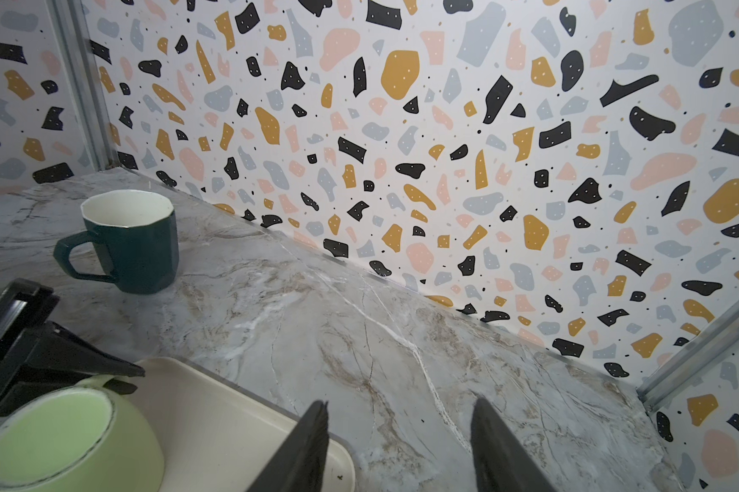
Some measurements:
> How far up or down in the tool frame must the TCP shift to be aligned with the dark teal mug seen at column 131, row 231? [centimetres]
Down: 4.0 cm
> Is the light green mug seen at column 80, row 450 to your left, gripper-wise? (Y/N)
Y
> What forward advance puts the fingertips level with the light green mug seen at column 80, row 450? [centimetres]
Approximately 5.4 cm
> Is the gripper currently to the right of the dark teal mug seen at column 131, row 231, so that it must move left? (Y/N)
Y
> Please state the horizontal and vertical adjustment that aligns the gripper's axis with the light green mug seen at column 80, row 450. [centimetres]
Left: 21.1 cm, down: 10.9 cm
